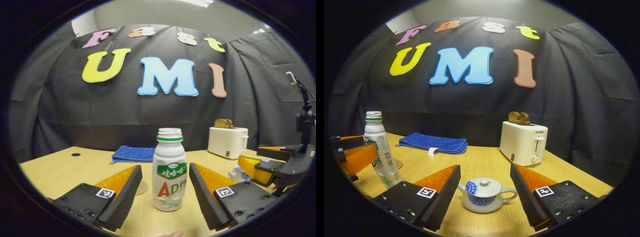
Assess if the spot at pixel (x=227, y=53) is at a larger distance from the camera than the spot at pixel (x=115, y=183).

yes

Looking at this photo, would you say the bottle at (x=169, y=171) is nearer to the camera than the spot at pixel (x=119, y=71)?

yes

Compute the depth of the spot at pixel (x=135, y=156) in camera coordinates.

46.8 cm

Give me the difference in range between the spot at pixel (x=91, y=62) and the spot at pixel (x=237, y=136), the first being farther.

19.5 cm

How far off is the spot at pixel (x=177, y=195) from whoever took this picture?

12.4 cm

